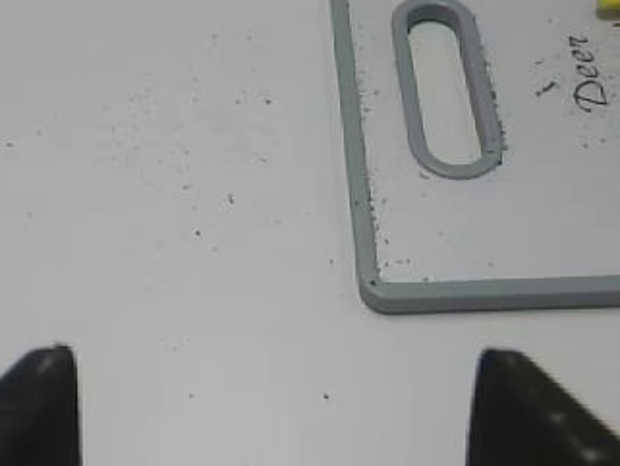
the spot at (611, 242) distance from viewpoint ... 0.39 meters.
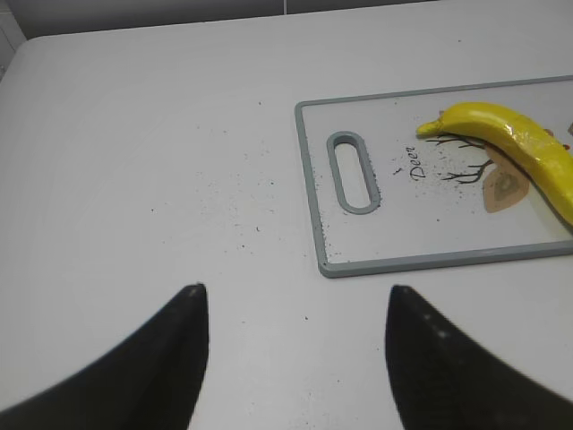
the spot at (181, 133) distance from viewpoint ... 0.50 meters.
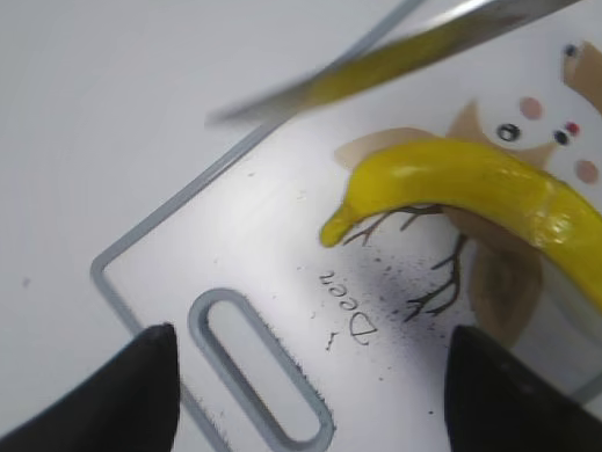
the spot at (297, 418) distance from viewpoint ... 0.33 meters.
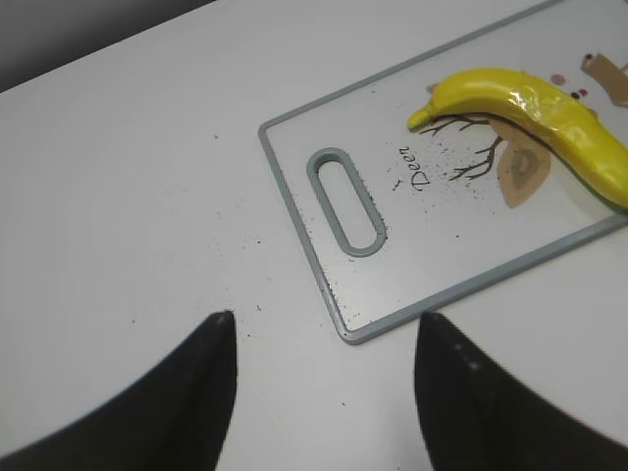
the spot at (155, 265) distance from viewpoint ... 0.42 meters.
